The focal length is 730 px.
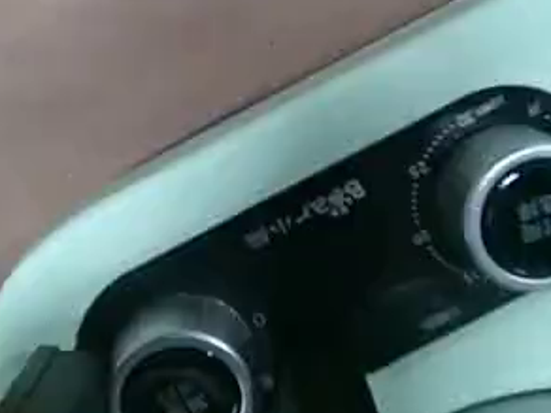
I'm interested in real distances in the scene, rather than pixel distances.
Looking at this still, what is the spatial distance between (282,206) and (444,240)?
3.7 centimetres

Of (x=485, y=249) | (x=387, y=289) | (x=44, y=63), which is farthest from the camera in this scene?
(x=44, y=63)

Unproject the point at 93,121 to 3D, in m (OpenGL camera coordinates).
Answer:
(-0.053, 0.025, -0.209)

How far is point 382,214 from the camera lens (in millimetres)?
170

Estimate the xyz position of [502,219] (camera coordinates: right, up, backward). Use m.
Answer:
(0.047, -0.002, -0.153)

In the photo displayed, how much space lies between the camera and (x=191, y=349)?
0.515 feet

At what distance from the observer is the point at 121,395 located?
0.517 feet

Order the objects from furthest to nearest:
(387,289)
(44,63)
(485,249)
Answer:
(44,63) > (387,289) > (485,249)

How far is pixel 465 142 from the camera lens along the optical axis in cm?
16.4

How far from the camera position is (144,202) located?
0.544ft

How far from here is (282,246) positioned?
0.559 ft

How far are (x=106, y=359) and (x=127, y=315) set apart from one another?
0.011 meters

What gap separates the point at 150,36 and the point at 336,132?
0.231 feet

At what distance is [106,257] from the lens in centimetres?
16.8

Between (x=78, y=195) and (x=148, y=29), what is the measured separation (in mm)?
53

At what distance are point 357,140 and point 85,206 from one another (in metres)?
0.065

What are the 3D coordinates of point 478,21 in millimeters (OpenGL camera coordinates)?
(45, 41, -162)

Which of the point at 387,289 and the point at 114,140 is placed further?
the point at 114,140

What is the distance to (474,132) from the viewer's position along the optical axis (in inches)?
6.49

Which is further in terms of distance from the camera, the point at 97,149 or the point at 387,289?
the point at 97,149

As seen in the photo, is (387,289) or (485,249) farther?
(387,289)

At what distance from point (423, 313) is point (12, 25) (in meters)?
0.136

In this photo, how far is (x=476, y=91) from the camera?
0.165 meters
